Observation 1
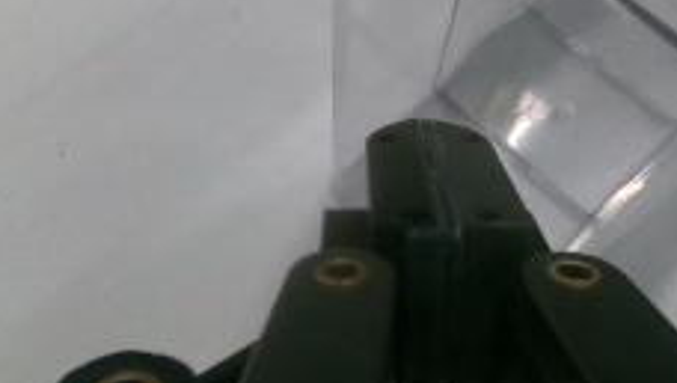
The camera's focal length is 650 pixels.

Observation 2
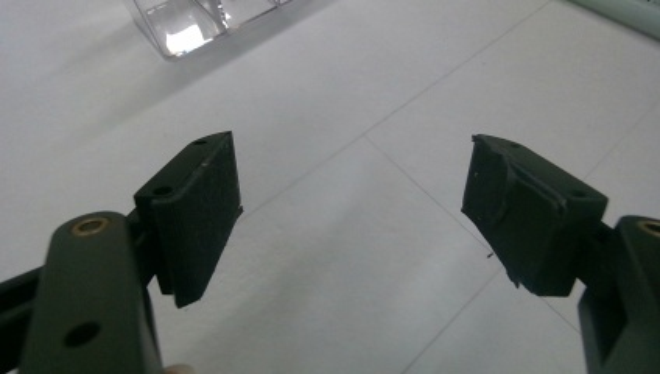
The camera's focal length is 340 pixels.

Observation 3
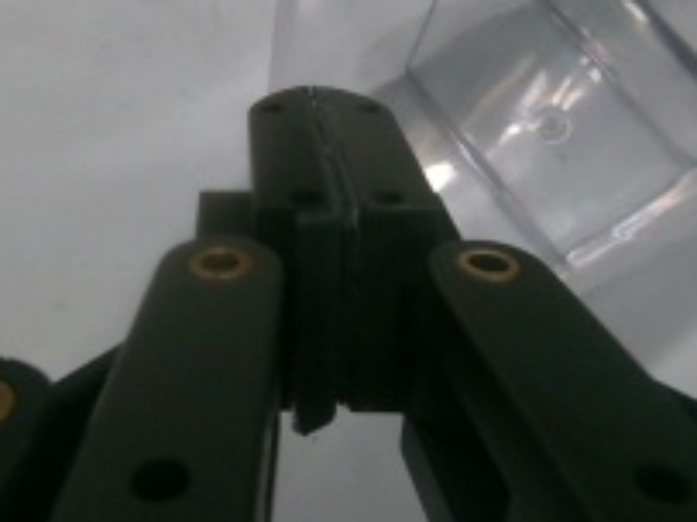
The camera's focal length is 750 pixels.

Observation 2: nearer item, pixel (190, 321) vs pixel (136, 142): Pixel (190, 321).
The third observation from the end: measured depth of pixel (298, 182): 6.5 inches.
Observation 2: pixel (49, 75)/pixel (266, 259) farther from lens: Pixel (49, 75).
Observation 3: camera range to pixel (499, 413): 2.7 inches.
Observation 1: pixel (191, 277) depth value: 6.1 inches.
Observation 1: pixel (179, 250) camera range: 6.2 inches.
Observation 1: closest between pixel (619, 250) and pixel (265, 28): Pixel (619, 250).
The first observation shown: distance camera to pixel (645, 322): 2.7 inches.
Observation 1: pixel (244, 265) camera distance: 6.1 inches.
